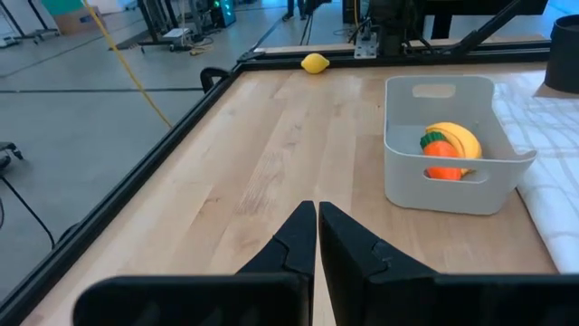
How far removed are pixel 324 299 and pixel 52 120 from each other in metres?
3.727

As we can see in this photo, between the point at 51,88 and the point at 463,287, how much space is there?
501.6cm

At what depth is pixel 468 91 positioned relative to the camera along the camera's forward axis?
414 mm

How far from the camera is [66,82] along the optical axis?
391.0 centimetres

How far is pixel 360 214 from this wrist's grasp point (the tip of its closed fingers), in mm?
251

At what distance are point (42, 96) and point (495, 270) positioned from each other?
4.796 metres

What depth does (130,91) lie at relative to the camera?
3.355 m

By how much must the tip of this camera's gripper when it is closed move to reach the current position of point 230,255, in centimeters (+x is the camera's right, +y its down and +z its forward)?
(-7.8, 8.0, 21.3)

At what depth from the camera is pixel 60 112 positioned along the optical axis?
3.123 metres

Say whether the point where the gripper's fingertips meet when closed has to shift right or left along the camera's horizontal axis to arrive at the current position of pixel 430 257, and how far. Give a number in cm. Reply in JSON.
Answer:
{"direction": "right", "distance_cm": 12.8}

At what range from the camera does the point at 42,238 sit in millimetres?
1673

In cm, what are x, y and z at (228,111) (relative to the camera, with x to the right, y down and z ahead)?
(-12.9, -11.0, 59.6)

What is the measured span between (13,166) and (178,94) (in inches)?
59.62

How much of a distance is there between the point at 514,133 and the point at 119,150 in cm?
258.3

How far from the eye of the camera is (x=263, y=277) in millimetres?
36

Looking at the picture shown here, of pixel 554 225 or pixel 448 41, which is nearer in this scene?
pixel 554 225

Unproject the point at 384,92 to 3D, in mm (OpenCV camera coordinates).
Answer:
(182, -145, 578)

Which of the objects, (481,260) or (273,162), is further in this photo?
(273,162)

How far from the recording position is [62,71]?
14.298 ft

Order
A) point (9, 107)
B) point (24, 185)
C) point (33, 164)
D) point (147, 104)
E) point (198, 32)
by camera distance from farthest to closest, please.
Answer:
point (198, 32) > point (9, 107) > point (147, 104) > point (33, 164) > point (24, 185)

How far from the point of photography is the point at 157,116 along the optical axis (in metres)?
2.760

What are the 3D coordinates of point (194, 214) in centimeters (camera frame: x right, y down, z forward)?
(-12.7, 6.2, 38.0)

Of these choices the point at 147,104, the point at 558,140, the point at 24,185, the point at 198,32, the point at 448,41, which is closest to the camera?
the point at 558,140

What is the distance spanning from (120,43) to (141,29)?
0.600 meters

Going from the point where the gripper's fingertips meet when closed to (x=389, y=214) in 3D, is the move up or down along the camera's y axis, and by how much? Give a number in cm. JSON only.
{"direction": "down", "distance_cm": 3.7}

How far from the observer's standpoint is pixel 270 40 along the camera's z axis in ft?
13.623
